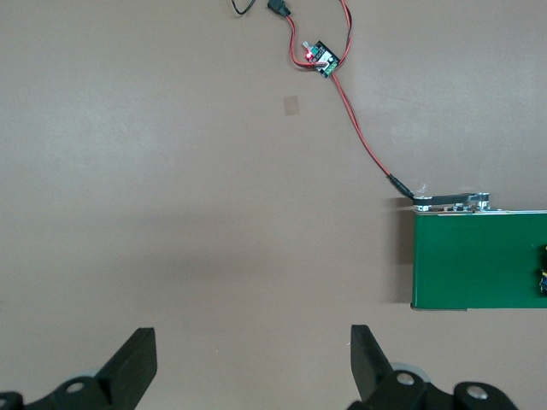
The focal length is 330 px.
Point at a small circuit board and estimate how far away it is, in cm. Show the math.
Position in the image: (318, 53)
Opposite edges: (304, 42), (333, 70)
Size in pixels = √((333 − 304)² + (70 − 42)²) = 40 px
Actual size ≈ 6.5 cm
Depth = focal length × actual size ÷ size in pixels = 330 × 6.5 ÷ 40 = 53.6 cm
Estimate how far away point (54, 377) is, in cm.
66.7
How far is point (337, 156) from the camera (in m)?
0.56
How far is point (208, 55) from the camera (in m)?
0.55
